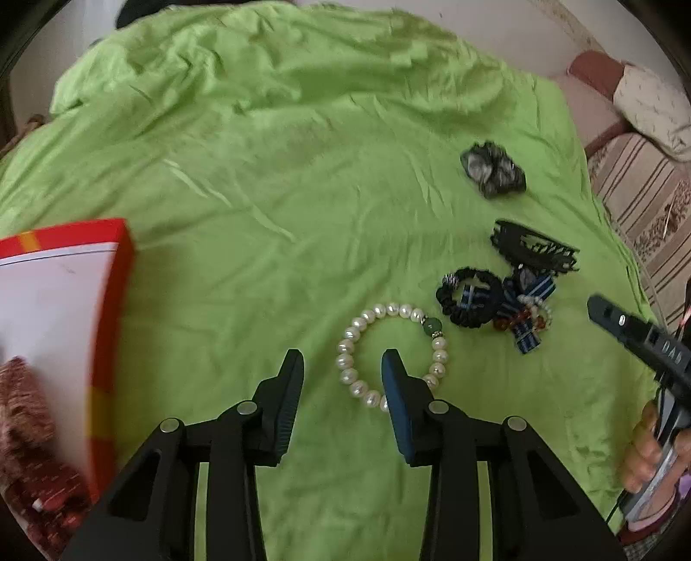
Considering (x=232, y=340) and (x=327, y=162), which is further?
(x=327, y=162)

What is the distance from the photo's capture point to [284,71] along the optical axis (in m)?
0.25

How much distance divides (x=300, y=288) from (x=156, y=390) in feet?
0.34

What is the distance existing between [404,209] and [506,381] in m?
0.16

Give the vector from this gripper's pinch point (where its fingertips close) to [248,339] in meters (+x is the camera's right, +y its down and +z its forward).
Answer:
(-0.051, -0.007, 0.005)

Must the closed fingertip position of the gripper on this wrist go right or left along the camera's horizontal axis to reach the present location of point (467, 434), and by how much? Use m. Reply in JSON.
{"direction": "right", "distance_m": 0.036}

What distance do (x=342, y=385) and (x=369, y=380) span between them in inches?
0.62

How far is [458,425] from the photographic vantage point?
0.220ft

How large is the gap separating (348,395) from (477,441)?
0.260 feet

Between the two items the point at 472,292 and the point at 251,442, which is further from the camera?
the point at 472,292

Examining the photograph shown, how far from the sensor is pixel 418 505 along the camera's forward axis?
10.2 cm

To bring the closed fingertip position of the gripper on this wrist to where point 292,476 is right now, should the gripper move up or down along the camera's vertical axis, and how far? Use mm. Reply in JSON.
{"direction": "down", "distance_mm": 55}

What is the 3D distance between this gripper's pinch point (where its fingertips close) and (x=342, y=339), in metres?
0.02

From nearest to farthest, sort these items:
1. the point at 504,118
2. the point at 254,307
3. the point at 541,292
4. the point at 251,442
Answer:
the point at 251,442, the point at 254,307, the point at 541,292, the point at 504,118

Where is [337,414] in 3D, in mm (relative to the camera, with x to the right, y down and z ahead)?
(-3, 64, 125)

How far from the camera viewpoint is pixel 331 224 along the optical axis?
0.19m

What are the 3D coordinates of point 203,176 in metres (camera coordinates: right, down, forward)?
(-0.123, -0.098, 0.194)

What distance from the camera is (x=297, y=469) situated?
10.5 cm

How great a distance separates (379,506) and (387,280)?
140mm

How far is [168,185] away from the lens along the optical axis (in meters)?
0.18

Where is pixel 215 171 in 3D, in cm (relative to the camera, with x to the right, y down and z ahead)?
(-11.4, -10.4, 19.9)

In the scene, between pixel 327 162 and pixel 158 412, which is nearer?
pixel 158 412

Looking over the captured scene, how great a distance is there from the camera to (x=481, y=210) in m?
0.26

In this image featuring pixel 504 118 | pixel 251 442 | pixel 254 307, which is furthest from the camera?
pixel 504 118

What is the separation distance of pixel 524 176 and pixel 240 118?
0.38m

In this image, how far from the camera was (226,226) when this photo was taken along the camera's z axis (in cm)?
17.2

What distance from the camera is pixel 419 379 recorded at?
0.09 metres
